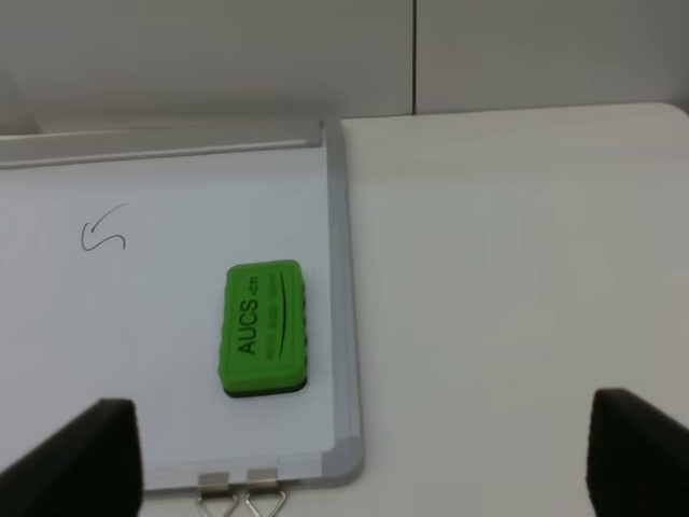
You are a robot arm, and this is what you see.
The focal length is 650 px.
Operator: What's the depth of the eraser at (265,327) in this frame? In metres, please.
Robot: 0.455 metres
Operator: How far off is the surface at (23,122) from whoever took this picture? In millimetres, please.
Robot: 687 millimetres
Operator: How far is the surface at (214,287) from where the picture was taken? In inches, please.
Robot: 20.3 inches
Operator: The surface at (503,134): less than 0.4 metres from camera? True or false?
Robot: false
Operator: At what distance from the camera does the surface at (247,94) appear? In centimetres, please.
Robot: 66.4 centimetres
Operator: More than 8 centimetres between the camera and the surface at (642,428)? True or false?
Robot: true
